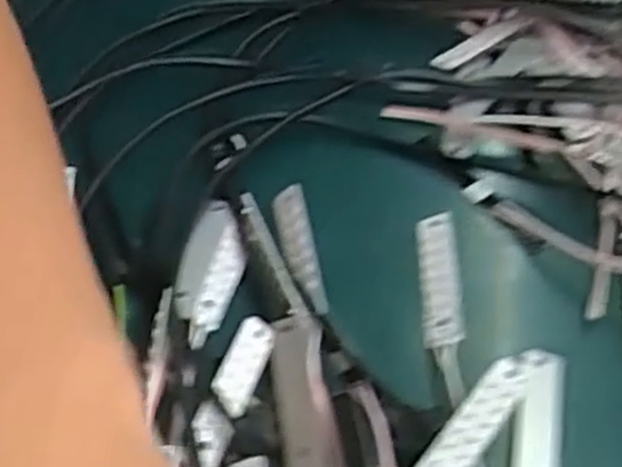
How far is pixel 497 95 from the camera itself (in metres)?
0.40

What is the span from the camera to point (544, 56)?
1.381ft

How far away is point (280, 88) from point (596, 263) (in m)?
0.14

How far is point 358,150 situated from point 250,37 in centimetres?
7.6

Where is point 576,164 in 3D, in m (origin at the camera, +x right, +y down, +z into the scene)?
(0.105, -0.027, 0.379)

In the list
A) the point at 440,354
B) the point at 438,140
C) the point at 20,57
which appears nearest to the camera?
the point at 20,57

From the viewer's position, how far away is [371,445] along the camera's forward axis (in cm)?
30.0

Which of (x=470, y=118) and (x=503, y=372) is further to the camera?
(x=470, y=118)

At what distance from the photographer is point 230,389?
291 millimetres

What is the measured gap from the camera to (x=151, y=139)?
1.189 feet

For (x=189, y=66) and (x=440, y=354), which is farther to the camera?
(x=189, y=66)

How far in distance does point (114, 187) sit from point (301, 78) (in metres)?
0.10

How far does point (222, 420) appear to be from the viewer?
0.28 meters

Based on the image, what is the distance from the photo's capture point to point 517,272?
1.129 feet

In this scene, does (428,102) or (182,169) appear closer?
(182,169)

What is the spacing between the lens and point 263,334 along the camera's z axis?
305 millimetres

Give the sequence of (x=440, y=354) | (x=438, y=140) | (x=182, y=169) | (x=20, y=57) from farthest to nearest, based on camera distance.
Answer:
(x=438, y=140) → (x=182, y=169) → (x=440, y=354) → (x=20, y=57)

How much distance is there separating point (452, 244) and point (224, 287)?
0.295 ft

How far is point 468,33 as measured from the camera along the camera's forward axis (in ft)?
1.41

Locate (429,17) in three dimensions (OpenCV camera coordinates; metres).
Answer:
(0.053, -0.099, 0.431)

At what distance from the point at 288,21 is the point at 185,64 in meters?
0.06

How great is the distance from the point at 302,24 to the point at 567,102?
0.400ft

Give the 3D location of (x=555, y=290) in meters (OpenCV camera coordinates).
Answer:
(0.089, 0.021, 0.343)
